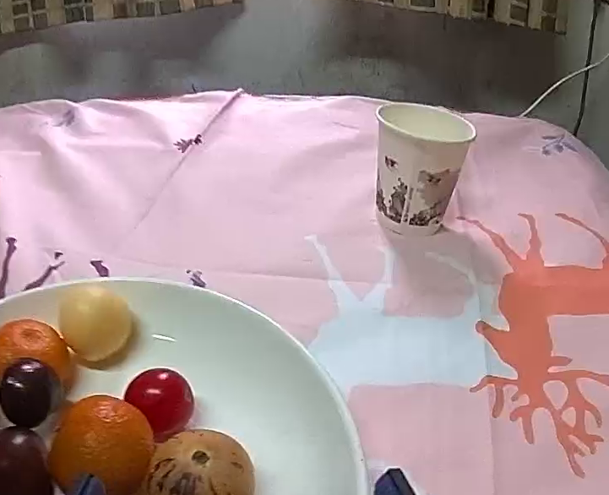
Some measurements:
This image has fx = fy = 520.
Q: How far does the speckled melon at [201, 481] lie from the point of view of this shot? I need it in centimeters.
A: 16.8 centimeters.
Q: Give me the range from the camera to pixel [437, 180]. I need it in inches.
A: 13.8 inches.
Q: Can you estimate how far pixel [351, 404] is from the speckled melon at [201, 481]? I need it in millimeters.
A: 97 millimeters.
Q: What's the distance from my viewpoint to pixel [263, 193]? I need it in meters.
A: 0.430 meters.
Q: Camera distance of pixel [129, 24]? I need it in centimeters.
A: 103.6 centimeters.
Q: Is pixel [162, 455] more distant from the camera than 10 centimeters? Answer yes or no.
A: Yes.
